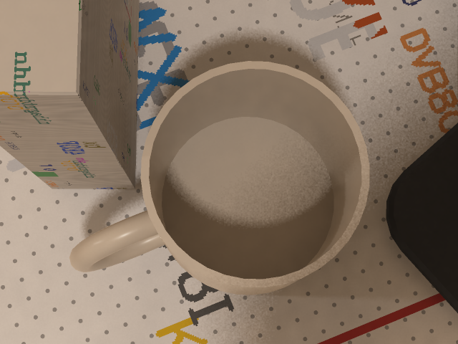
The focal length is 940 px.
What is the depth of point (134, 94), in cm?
41.9
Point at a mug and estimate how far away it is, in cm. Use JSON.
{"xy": [244, 181], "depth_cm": 42.6}
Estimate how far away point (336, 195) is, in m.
0.415
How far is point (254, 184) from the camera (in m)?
0.426
